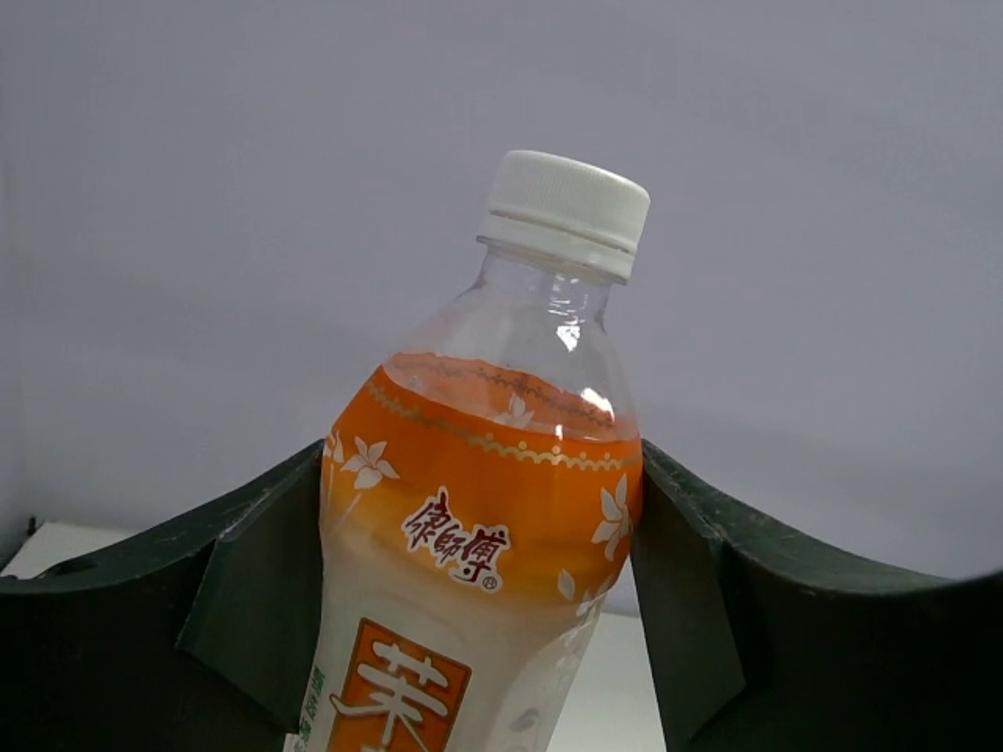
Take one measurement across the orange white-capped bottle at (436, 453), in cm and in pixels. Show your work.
True size ≈ 5.9 cm
Edge pixels: (327, 440), (639, 479)
Apparent size = √((639 − 327)² + (479 − 440)²) = 314 px
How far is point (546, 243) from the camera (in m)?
0.11
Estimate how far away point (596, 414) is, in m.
0.11
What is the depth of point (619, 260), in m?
0.11
